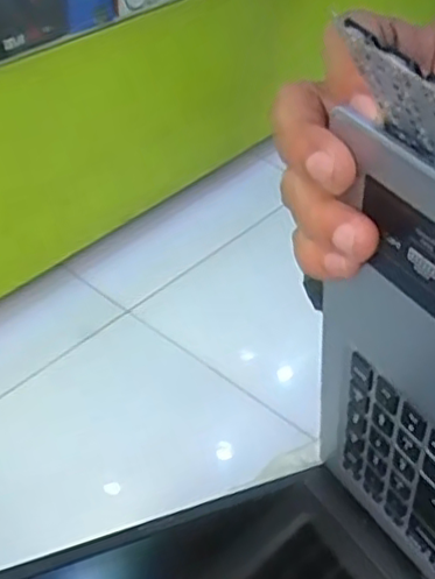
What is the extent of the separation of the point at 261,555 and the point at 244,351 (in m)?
1.166

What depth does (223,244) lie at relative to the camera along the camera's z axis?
1.531 metres

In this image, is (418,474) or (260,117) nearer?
(418,474)

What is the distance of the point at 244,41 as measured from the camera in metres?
1.509

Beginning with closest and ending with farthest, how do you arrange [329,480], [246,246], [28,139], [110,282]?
[329,480] → [28,139] → [110,282] → [246,246]

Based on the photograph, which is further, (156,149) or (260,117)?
(260,117)

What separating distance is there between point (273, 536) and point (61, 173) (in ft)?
3.278

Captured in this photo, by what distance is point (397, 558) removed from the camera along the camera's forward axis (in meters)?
0.371

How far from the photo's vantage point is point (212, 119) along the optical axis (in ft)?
4.933

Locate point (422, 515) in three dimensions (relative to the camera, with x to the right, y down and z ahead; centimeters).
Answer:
(9.3, 10.3, 32.2)

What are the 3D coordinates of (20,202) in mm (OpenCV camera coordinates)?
(-332, -147, 1261)

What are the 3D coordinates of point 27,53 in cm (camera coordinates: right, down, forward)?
(-27.9, -34.8, 111.0)

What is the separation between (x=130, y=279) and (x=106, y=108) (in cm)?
31.8

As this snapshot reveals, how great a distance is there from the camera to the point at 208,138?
1.541 metres

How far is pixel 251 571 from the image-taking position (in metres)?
0.404

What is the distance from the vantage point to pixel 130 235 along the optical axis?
1.486 meters

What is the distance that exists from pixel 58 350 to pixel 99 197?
30.9cm

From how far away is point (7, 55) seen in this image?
1082mm

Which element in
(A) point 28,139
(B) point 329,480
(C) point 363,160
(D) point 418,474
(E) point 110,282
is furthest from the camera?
(E) point 110,282

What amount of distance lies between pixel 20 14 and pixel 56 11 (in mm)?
54

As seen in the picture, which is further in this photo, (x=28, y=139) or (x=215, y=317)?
(x=215, y=317)

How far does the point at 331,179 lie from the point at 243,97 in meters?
1.382

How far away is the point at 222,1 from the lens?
1.412 m
